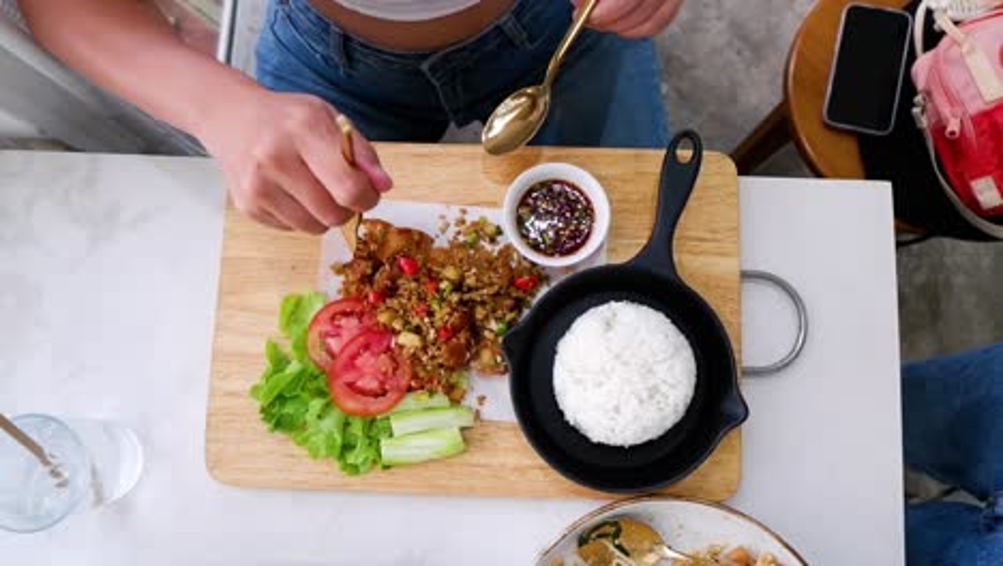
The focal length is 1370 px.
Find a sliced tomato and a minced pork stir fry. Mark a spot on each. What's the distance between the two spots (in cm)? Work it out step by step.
Sliced tomato: at (369, 376), depth ~ 96.8 cm
Minced pork stir fry: at (442, 296), depth ~ 98.2 cm
Difference in the image plane ~ 7.6 cm
Depth difference = 98.2 - 96.8 = 1.4 cm
Distance = sqrt(difference in the image plane**2 + depth difference**2) = sqrt(7.6**2 + 1.4**2) = 7.7 cm
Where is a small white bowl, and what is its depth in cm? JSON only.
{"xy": [575, 181], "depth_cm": 99.1}
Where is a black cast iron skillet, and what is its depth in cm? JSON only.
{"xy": [663, 299], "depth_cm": 97.7}
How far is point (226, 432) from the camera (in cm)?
97.3
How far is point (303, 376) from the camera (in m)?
0.966
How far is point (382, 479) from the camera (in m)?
0.966
